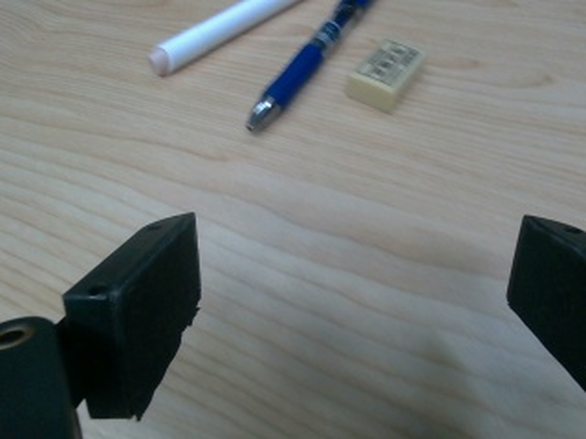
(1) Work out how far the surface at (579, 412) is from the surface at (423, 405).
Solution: 4.3 centimeters
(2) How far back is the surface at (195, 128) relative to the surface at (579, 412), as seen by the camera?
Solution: 6.9 centimeters
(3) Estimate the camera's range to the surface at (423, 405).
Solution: 11.0 centimeters
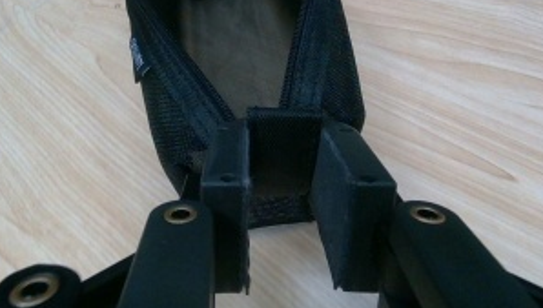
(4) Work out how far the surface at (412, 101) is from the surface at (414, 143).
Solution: 2.8 centimeters
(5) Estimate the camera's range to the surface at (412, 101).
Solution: 20.9 centimeters
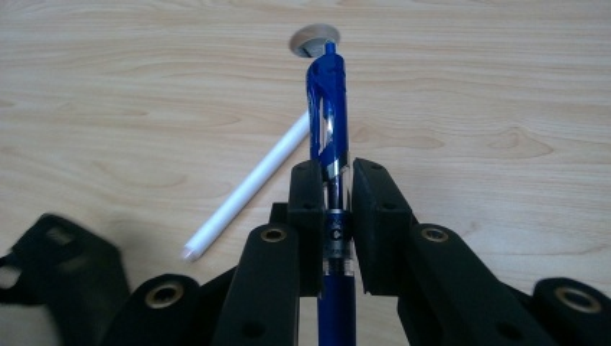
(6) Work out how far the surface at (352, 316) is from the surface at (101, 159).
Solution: 27.2 centimeters
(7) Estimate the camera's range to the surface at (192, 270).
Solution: 20.9 centimeters
